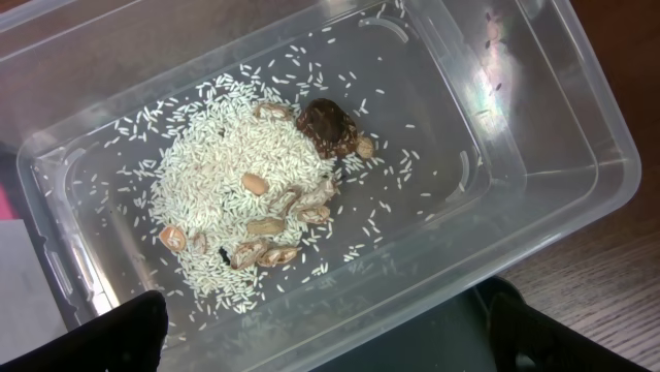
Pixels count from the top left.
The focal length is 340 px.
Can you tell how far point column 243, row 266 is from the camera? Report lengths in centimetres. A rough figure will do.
23 centimetres.
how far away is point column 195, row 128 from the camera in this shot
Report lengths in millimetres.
235 millimetres.
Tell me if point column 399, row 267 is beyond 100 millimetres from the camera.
Yep.
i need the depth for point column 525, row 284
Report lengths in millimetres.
244 millimetres.
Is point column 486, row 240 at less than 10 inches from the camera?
Yep.
